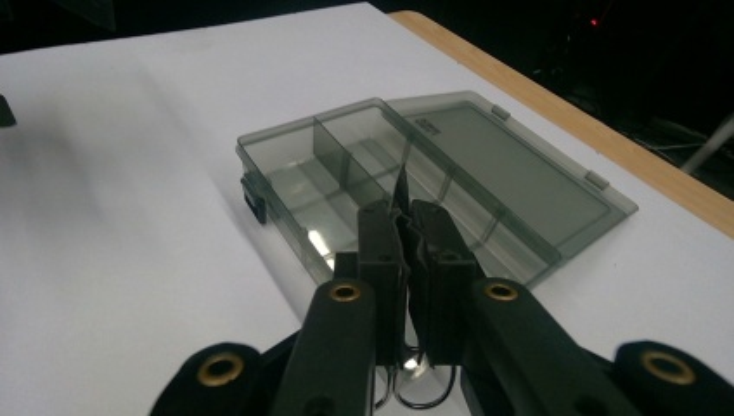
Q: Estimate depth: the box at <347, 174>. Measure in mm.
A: About 288 mm.
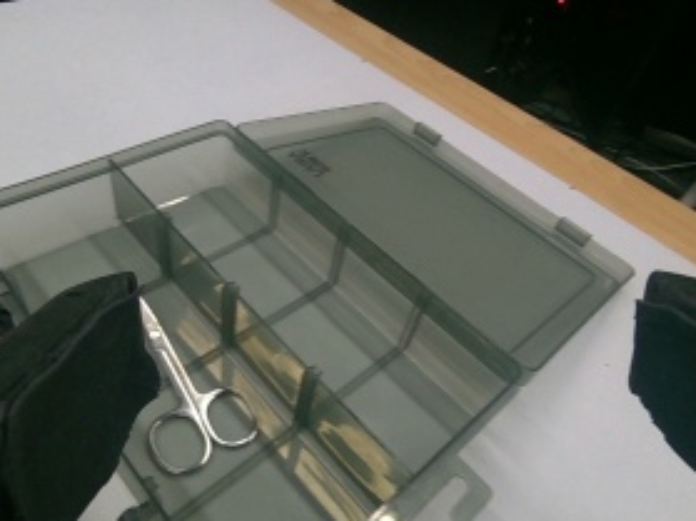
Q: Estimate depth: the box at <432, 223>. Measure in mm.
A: About 317 mm.
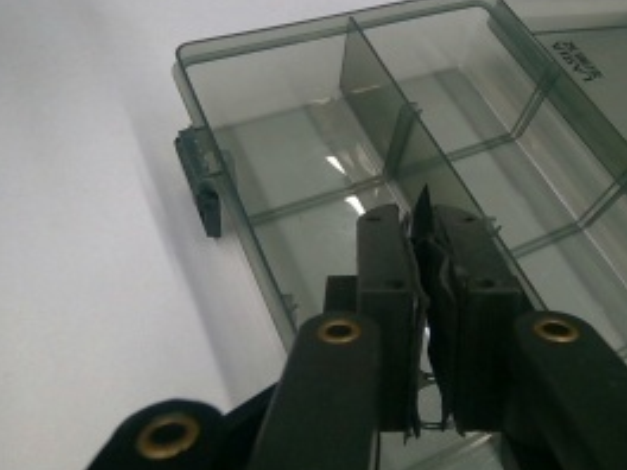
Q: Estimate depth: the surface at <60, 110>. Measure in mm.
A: About 210 mm.
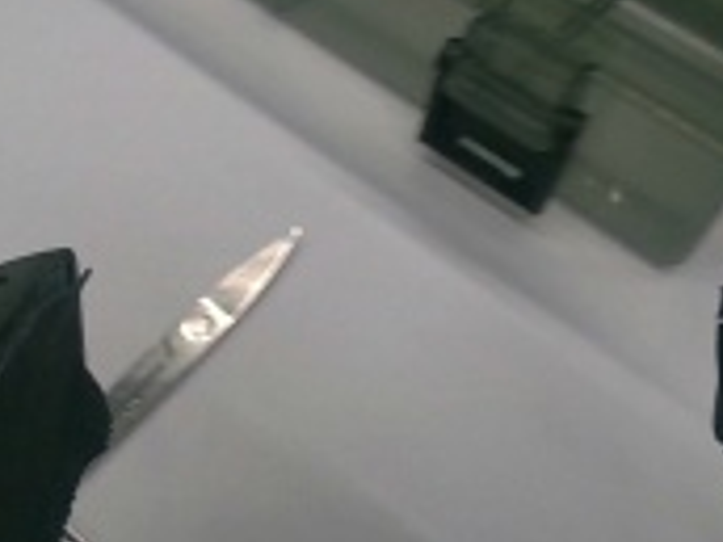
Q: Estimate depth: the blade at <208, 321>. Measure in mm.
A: About 149 mm.
